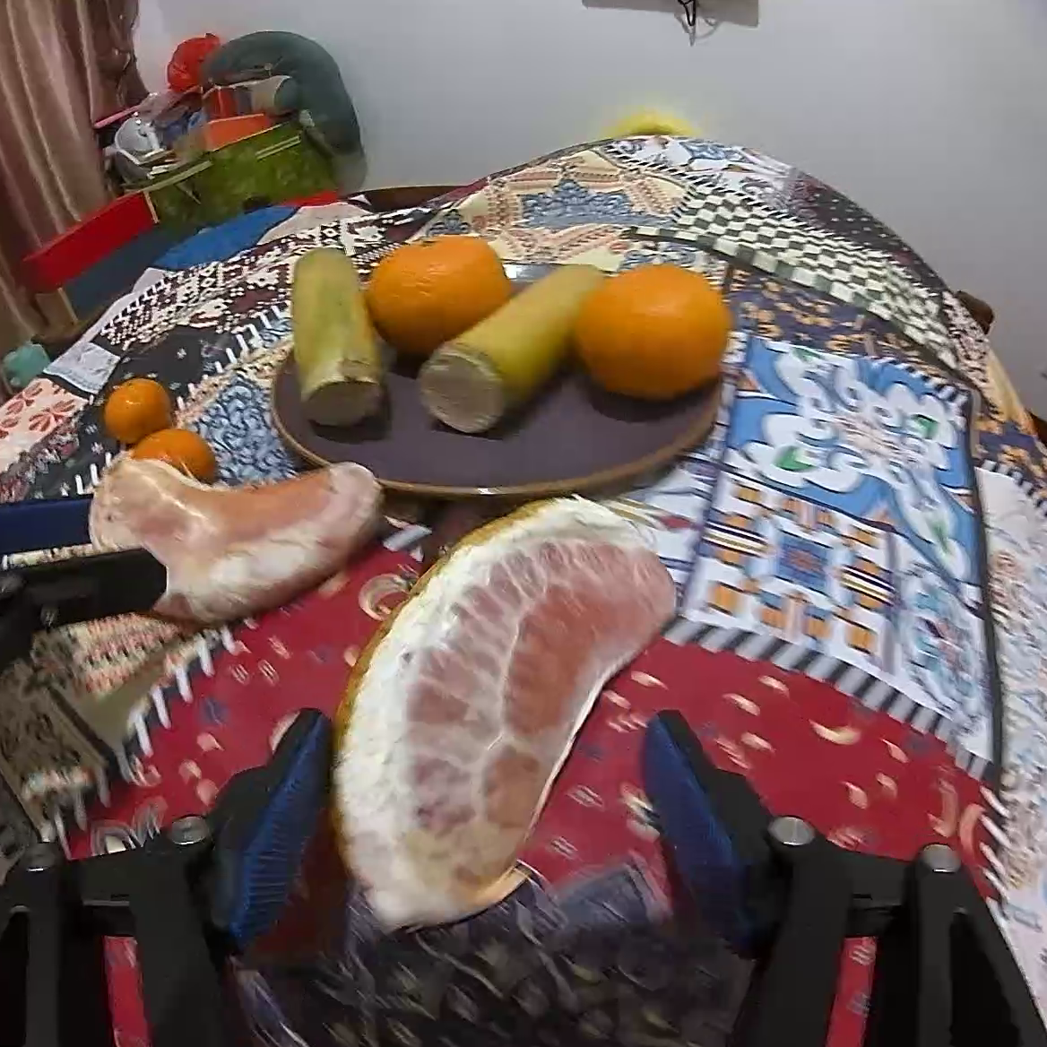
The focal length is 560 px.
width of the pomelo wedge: 4.9 cm.
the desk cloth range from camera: 12.5 cm.
